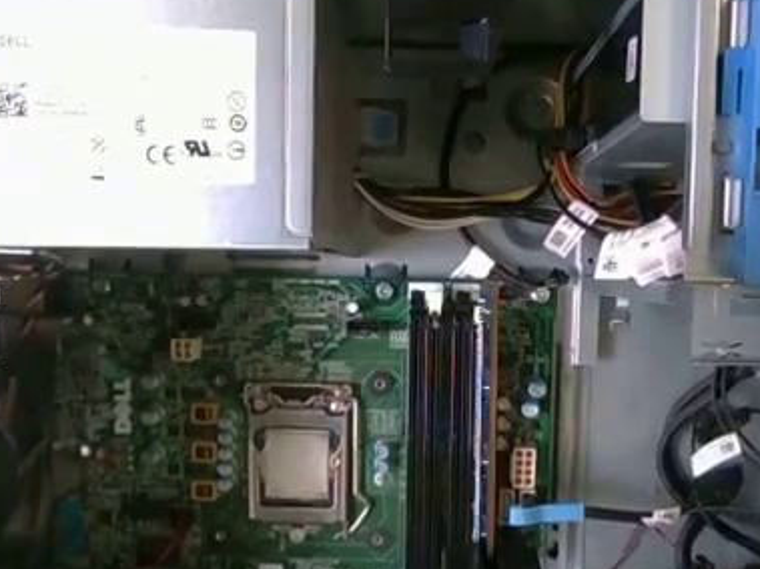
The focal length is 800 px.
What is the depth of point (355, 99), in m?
0.353
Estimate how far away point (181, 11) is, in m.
0.220
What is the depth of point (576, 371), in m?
0.387
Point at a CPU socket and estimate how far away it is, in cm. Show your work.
Position in the image: (301, 423)
Opposite edges: (301, 383), (301, 523)
Size in pixels = 523 − 383 = 140 px
Actual size ≈ 6.6 cm
Distance from the camera = focal length × actual size / size in pixels = 800 × 6.6 / 140 = 37.7 cm
